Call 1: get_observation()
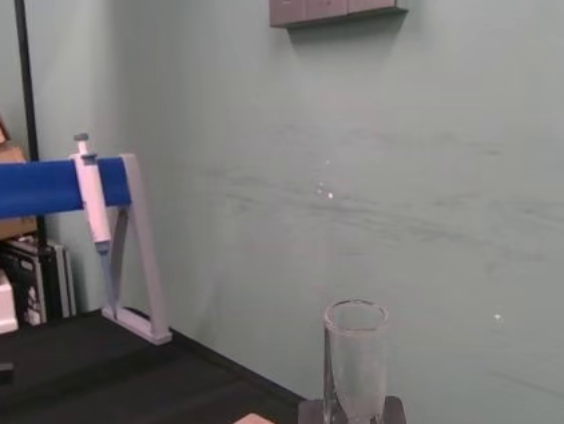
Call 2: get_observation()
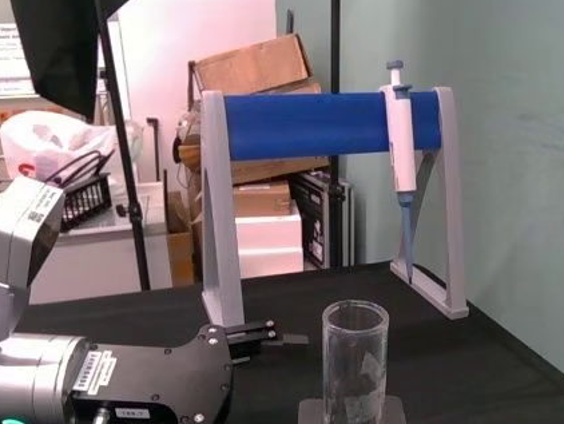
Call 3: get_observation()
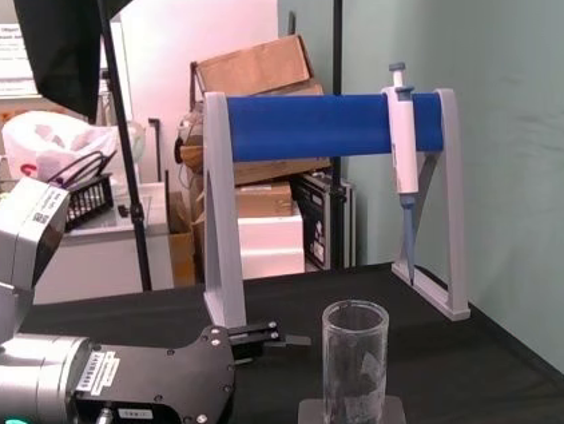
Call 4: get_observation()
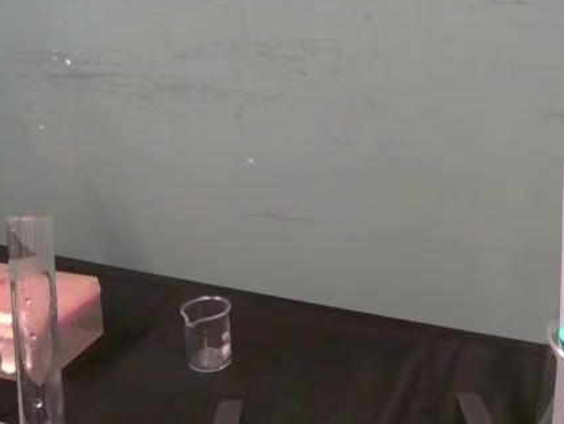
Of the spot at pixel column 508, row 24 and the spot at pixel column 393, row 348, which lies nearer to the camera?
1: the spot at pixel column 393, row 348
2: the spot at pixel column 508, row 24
1
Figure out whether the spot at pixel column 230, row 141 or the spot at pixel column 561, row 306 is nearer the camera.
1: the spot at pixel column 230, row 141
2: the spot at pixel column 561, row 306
2
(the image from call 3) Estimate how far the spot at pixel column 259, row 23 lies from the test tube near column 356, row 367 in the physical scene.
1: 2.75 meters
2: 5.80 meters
1
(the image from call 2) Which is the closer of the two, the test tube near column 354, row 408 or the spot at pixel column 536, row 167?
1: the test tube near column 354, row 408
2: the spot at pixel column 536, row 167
1
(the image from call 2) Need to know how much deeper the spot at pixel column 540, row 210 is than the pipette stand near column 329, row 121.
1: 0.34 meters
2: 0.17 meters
1
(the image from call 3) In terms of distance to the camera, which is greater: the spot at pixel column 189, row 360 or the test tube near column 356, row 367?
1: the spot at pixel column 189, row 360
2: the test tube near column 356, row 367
1
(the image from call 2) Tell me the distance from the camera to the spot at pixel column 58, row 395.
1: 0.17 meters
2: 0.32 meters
2
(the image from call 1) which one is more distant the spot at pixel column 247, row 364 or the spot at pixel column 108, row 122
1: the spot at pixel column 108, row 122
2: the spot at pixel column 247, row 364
1
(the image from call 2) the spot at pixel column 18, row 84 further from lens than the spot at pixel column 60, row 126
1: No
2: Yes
2
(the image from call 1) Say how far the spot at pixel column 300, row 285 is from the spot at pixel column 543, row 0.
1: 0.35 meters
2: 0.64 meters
2
